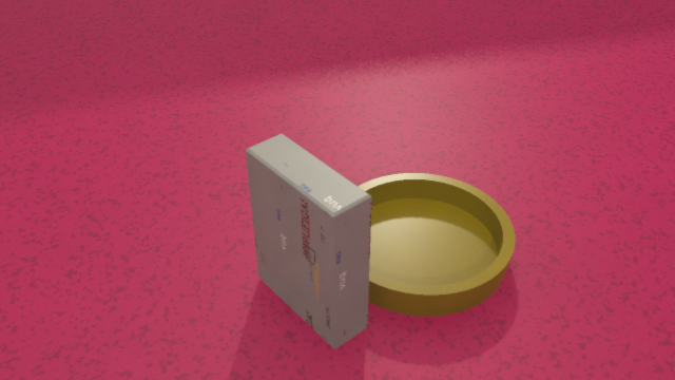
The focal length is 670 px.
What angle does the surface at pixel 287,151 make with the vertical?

90 deg.

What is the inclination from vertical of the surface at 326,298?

0 deg.

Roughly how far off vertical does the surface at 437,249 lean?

90 deg.

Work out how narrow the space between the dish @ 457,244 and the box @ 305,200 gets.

0.7 cm.

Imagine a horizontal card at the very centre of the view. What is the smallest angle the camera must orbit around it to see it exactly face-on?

52 deg.

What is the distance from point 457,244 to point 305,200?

9.0 cm.

